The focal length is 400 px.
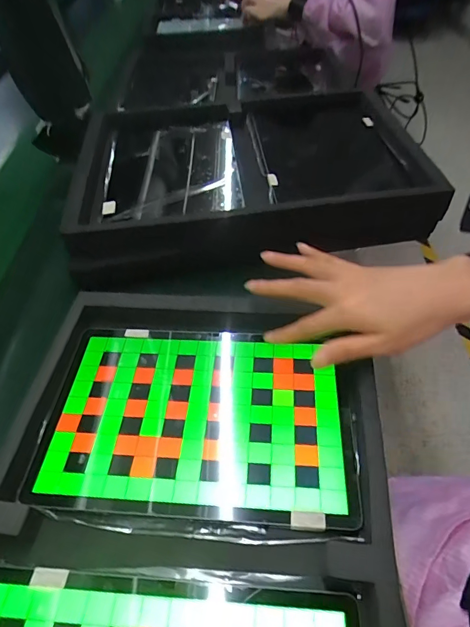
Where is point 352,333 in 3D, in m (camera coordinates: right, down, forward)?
(0.094, 0.016, 0.322)

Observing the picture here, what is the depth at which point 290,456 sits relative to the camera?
12.24 inches

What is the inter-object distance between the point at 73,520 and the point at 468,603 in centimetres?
31.3

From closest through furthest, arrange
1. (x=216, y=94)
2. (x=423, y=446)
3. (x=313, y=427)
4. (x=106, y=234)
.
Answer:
1. (x=313, y=427)
2. (x=106, y=234)
3. (x=216, y=94)
4. (x=423, y=446)

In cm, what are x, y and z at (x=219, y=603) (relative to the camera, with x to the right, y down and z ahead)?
(-1.0, 18.4, 25.4)

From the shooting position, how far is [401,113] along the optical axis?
1.245 meters

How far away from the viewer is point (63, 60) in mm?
519

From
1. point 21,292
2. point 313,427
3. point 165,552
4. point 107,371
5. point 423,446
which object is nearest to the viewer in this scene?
point 165,552

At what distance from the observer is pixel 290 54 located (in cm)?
77.0

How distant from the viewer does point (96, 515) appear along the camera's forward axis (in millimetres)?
292

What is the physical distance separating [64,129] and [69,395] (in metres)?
0.416

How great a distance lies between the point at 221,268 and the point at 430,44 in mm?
2407

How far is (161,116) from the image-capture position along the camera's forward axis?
0.582 metres

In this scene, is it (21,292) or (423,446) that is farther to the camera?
(423,446)

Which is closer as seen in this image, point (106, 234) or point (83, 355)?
point (83, 355)

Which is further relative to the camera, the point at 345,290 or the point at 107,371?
the point at 107,371

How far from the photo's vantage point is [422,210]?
1.461ft

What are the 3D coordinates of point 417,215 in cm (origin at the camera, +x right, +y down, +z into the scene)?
(20.6, -11.0, 45.0)

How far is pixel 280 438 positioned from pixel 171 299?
172 mm

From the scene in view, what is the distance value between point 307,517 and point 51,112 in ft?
1.960

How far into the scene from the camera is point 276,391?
347 millimetres

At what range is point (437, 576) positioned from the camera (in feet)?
1.195
